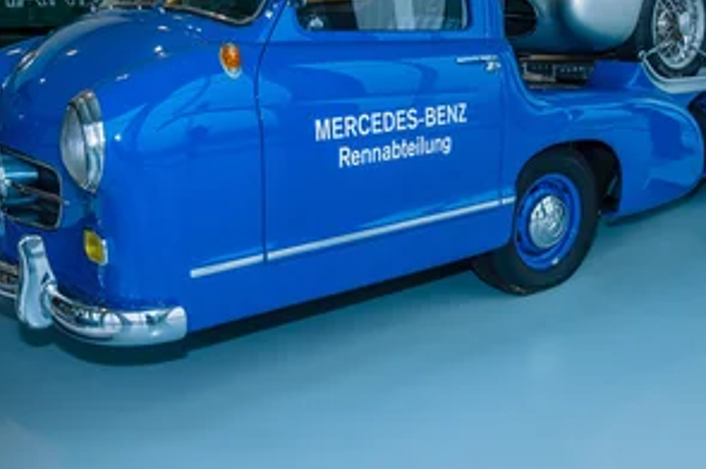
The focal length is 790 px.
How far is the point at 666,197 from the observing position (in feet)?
13.0

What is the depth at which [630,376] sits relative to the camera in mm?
2794

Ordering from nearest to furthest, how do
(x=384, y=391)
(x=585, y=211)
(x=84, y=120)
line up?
(x=84, y=120) → (x=384, y=391) → (x=585, y=211)

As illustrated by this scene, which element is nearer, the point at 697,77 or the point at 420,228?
the point at 420,228

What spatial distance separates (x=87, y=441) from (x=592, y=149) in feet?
8.34

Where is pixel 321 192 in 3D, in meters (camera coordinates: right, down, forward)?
(-0.10, -0.15, 2.73)

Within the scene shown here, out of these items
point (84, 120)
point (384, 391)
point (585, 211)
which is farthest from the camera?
point (585, 211)

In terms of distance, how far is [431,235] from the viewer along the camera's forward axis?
121 inches

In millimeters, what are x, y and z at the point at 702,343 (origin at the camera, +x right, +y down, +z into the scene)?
(1392, 435, 3028)

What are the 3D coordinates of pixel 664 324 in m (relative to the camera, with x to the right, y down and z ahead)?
(1.31, 0.38, 3.22)

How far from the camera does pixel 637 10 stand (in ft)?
12.9

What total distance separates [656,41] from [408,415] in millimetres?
2735

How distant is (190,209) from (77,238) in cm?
40

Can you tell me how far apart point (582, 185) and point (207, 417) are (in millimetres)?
2023

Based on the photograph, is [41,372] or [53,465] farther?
[41,372]

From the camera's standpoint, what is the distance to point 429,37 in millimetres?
2959

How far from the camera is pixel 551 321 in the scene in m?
3.30

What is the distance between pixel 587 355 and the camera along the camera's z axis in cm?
298

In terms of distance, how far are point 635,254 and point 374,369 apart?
73.7 inches

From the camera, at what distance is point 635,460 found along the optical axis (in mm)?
2289

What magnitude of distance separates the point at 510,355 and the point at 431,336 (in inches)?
14.1

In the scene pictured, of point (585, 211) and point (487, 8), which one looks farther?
point (585, 211)

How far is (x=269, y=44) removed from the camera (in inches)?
102
